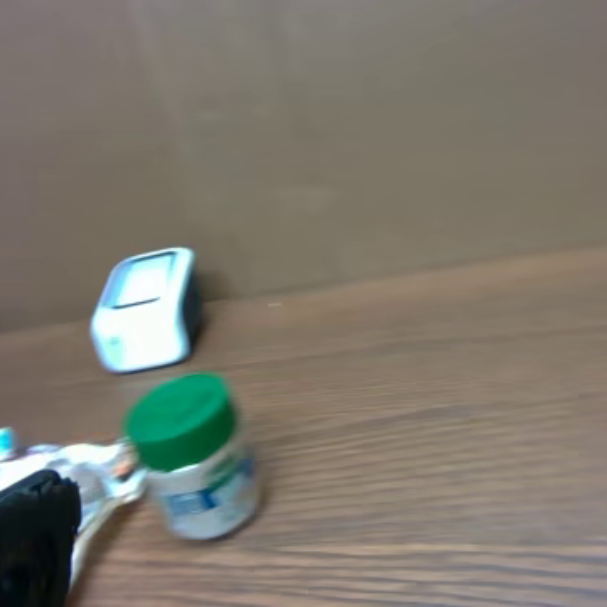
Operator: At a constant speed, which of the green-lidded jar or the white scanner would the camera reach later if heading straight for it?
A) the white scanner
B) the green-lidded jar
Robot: A
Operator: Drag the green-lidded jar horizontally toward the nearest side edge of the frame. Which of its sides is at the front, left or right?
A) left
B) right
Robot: A
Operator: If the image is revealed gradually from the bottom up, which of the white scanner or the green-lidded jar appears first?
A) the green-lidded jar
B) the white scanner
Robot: A
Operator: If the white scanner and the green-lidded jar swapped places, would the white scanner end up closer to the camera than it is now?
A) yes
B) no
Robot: A
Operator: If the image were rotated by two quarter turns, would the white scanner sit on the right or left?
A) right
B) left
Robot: A
